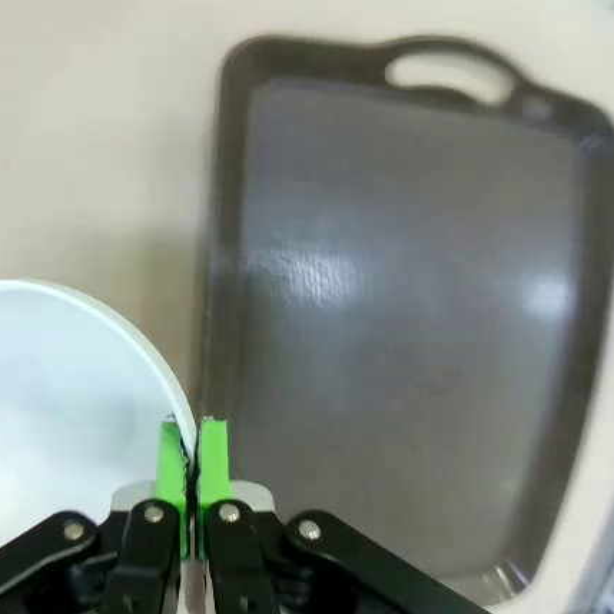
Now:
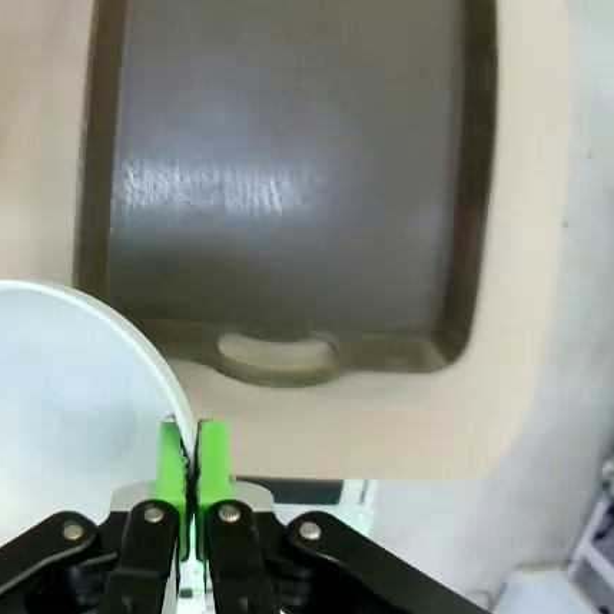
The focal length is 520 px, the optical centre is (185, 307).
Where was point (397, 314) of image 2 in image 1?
[479, 558]
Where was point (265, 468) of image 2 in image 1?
out of view
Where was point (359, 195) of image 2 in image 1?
[462, 470]
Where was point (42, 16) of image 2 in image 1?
[131, 294]
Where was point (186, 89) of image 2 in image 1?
[303, 387]
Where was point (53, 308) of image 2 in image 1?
moved
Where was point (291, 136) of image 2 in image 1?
[405, 427]
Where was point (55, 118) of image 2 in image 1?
hidden
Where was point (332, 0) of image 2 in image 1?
[461, 269]
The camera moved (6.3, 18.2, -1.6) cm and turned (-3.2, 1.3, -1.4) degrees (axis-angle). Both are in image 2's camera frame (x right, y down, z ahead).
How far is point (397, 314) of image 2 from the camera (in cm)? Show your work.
In image 1: (479, 558)
Lens distortion: too large to triangulate
Depth by eye ≈ 36.8 cm
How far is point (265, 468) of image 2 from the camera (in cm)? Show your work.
In image 1: out of view, so can't triangulate
Depth by eye ≈ 39.7 cm
